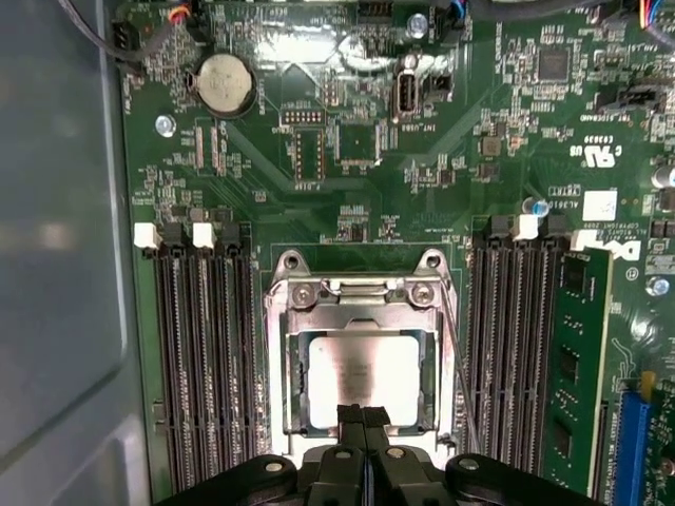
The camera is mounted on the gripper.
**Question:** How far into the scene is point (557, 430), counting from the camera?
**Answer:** 16.3 centimeters

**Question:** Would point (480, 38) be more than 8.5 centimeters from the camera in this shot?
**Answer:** yes

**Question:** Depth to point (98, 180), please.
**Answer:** 14.6 centimeters

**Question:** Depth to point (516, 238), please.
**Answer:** 14.9 centimeters

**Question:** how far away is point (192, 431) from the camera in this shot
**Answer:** 17.3 centimeters

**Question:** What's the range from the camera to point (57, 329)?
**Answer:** 12.3 centimeters

